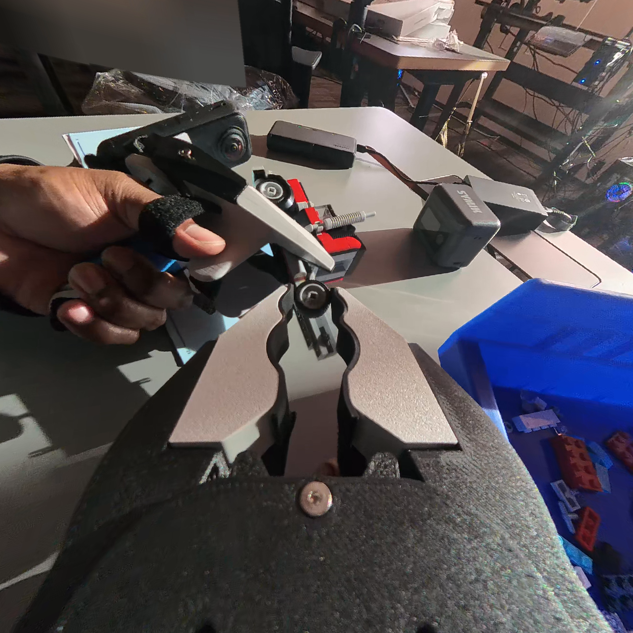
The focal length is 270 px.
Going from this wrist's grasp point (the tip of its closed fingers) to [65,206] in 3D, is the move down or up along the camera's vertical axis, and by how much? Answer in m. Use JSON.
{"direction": "up", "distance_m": 0.041}

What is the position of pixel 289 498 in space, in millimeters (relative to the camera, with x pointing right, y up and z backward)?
(-5, -35, -50)

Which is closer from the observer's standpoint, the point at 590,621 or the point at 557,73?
the point at 590,621

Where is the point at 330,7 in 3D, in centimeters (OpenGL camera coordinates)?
(6.1, 130.9, -112.3)

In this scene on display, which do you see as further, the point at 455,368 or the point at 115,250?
the point at 455,368

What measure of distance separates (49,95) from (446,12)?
1770 millimetres

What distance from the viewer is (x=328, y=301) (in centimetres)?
14.1

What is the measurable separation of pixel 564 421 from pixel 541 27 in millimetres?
2860

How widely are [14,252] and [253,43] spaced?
1.268 metres

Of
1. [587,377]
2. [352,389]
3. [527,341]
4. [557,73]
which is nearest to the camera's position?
[352,389]

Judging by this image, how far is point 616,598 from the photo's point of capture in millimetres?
144

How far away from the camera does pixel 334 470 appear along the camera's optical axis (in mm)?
166

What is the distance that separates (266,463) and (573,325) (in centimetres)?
20.6

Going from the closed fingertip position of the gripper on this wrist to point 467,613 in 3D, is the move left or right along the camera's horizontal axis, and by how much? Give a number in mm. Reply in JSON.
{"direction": "right", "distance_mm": 23}

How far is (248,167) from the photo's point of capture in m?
0.355

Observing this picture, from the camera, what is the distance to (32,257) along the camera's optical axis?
14.7 centimetres

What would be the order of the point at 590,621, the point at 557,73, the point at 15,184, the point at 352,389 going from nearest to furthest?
1. the point at 590,621
2. the point at 352,389
3. the point at 15,184
4. the point at 557,73

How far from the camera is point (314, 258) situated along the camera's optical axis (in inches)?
5.86

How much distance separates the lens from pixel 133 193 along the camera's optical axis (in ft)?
0.457

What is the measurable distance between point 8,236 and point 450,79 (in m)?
1.511

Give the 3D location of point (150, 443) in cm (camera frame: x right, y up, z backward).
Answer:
(-3.9, -3.0, -6.3)

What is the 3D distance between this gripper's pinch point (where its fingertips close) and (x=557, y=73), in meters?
3.143

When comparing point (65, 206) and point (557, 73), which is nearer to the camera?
point (65, 206)

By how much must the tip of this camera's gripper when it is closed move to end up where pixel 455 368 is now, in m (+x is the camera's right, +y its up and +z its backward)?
(0.093, -0.049, -0.022)

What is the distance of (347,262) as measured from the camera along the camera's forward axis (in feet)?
0.575

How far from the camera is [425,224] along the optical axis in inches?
11.87

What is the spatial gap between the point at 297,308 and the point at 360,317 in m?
0.043
